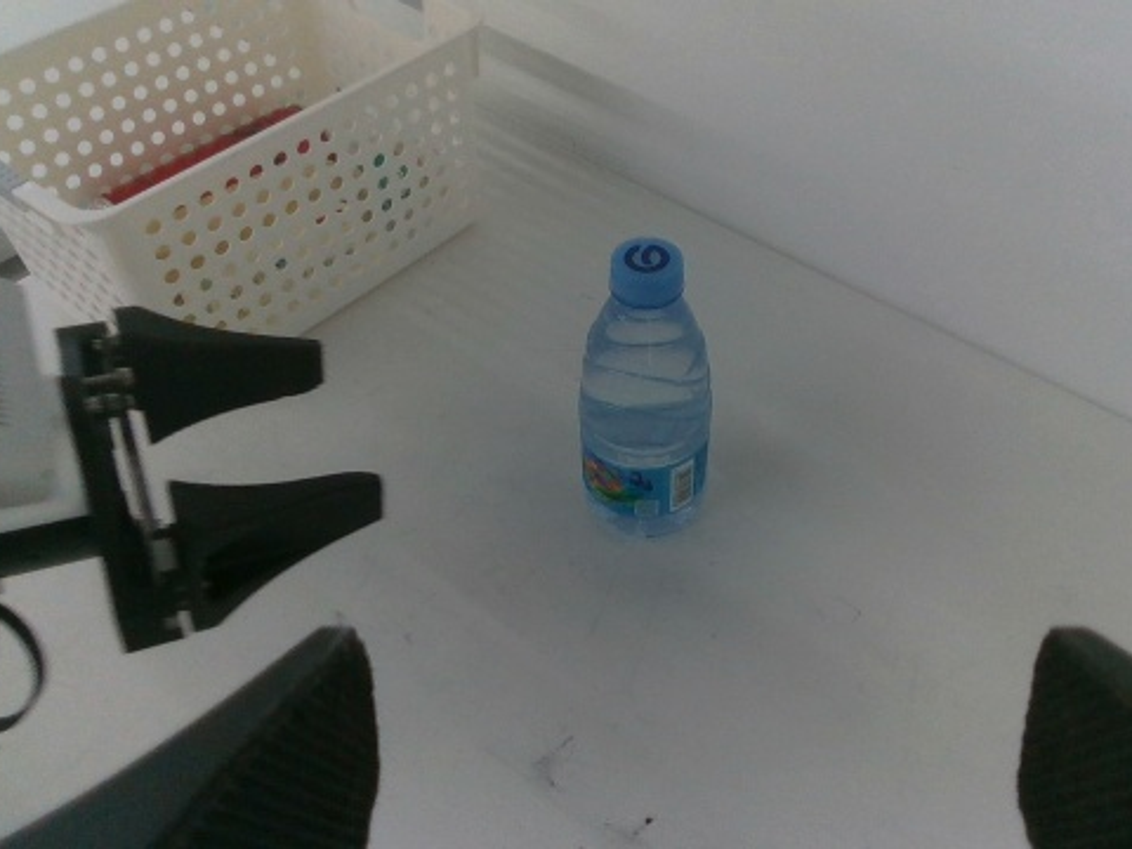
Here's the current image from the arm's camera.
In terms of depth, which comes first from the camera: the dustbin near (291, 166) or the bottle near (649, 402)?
the bottle
